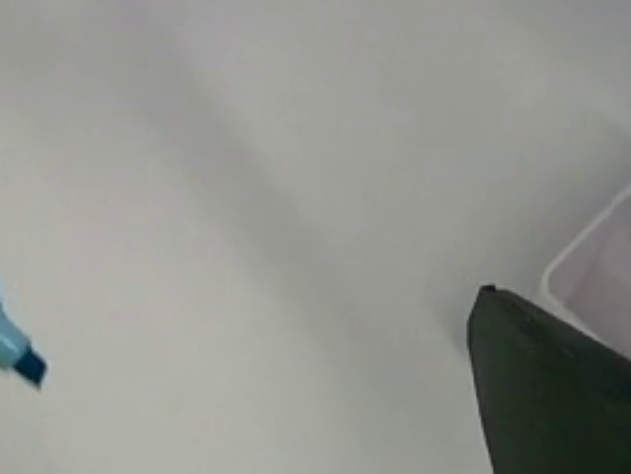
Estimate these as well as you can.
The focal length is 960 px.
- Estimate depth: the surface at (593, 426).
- Somewhere near 10.5 centimeters.
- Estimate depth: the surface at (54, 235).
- Somewhere near 45.7 centimeters.
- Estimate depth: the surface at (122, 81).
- Somewhere near 50.3 centimeters.
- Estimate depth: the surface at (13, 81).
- Somewhere near 50.2 centimeters.
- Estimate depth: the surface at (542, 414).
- Somewhere near 12.1 centimeters.
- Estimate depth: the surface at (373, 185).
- Somewhere near 47.2 centimeters.
